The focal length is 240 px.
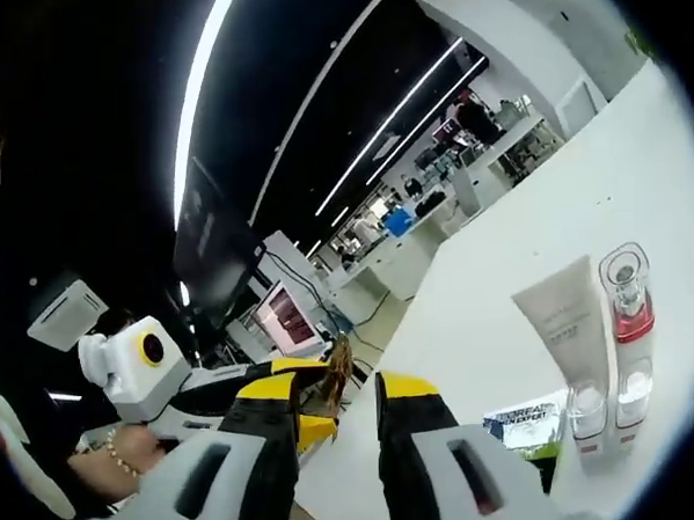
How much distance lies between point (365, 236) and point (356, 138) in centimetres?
192.6

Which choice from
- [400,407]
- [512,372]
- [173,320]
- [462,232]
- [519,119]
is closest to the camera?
[400,407]

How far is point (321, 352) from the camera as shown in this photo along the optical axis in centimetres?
67.0

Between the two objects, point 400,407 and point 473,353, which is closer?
point 400,407

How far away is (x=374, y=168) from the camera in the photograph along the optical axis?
17.089 feet

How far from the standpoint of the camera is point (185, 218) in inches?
26.63

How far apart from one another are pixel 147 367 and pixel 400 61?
14.788ft

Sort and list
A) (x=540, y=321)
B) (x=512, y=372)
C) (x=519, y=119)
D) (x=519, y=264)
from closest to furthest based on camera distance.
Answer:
(x=540, y=321) < (x=512, y=372) < (x=519, y=264) < (x=519, y=119)

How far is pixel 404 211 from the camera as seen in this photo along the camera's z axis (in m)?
2.933

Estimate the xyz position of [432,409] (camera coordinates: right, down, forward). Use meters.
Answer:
(0.031, 0.052, 0.071)

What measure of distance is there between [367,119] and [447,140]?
1723 mm

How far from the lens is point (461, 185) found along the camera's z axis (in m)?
1.933

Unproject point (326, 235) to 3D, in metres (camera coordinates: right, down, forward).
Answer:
(-0.439, -0.515, 5.150)

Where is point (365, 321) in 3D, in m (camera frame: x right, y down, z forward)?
(0.300, 0.978, 3.823)

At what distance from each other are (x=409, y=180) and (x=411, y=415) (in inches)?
217.70

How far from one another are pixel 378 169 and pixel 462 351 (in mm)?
5298

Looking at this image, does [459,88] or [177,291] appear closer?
[177,291]

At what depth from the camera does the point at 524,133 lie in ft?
5.212

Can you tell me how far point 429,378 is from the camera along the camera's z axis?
42.4cm

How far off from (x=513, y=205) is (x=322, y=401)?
89.8 cm

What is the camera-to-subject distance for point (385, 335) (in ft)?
9.140

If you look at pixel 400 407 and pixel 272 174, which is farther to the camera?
pixel 272 174

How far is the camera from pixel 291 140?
3.143 m
